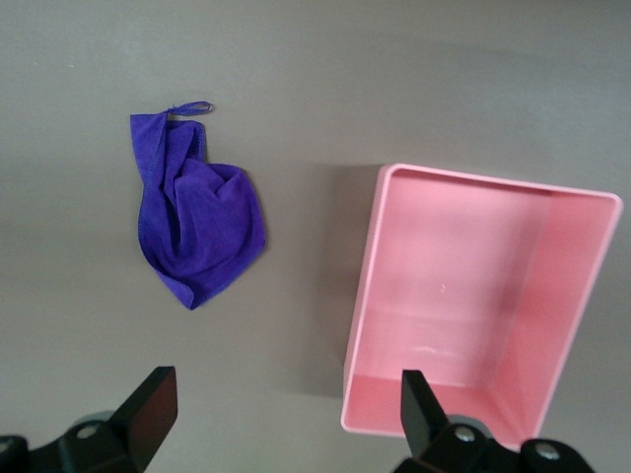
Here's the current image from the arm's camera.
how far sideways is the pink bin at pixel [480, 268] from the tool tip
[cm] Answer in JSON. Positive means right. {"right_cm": 22.6}
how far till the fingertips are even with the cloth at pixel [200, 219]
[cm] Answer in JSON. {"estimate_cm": 29.7}
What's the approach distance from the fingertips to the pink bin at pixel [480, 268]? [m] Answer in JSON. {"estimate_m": 0.331}
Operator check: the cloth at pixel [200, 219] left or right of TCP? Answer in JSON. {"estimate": "left"}
